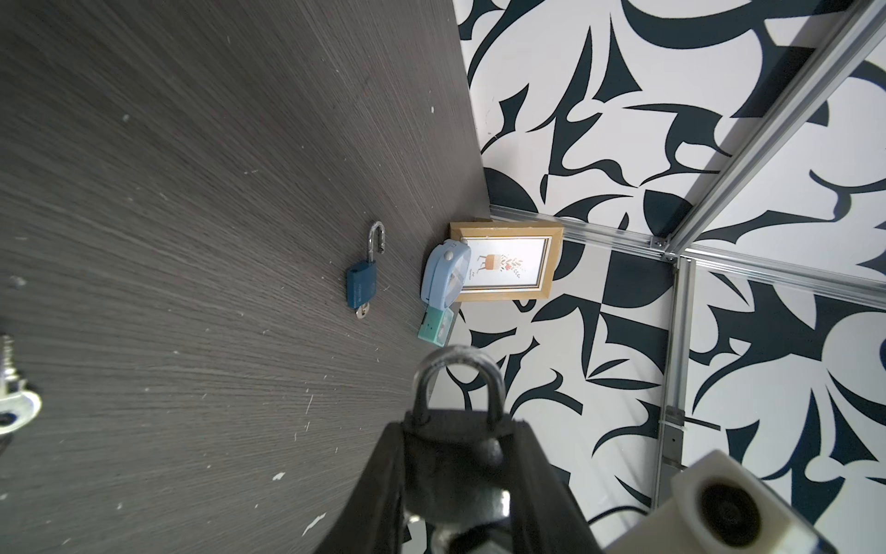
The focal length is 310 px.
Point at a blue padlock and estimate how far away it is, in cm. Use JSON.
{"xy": [361, 273], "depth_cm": 29.5}
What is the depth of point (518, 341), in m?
0.705
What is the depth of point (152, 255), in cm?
15.3
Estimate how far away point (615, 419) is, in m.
0.607
